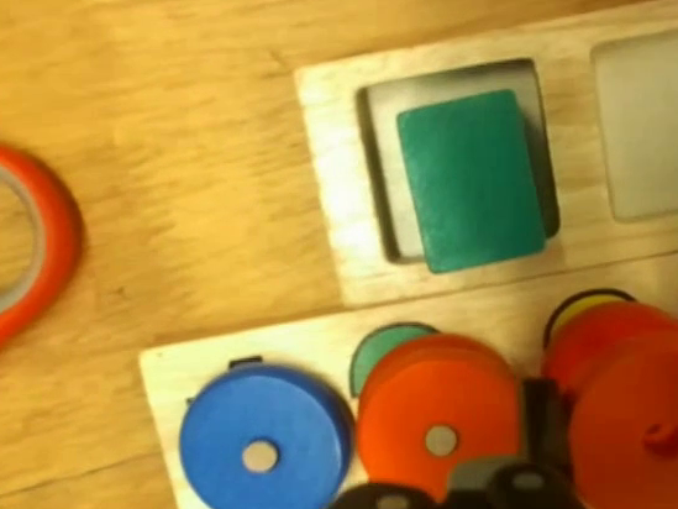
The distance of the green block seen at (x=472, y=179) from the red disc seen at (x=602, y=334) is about 40 millimeters.
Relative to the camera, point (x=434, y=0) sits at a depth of 206 millimeters.
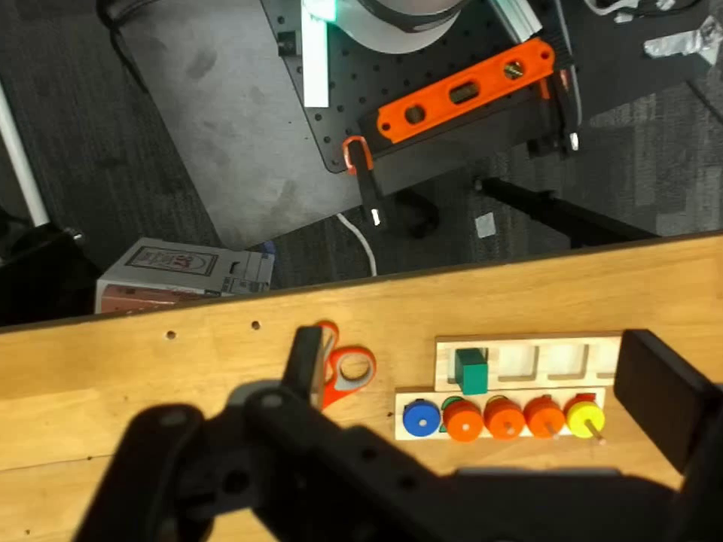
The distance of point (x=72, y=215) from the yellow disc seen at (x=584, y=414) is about 1286 millimeters.
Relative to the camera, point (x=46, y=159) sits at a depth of 1333 millimeters.
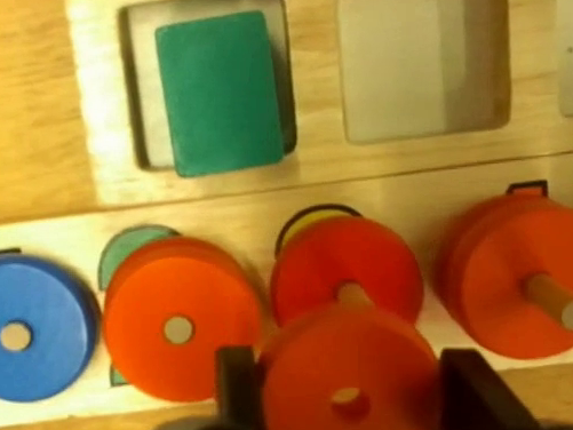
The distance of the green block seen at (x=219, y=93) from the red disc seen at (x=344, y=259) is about 50 millimeters.
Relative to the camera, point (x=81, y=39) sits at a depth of 199 millimeters.
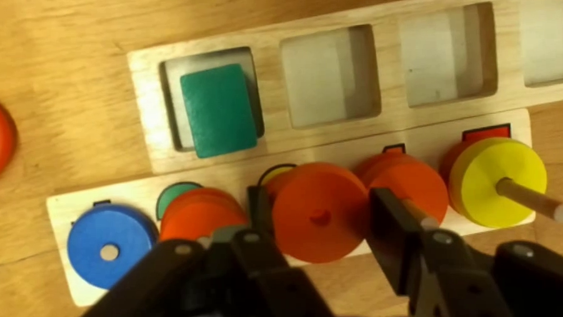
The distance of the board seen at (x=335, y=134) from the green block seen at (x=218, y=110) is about 57 millimeters.
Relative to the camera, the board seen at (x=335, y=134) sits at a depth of 201 millimeters.
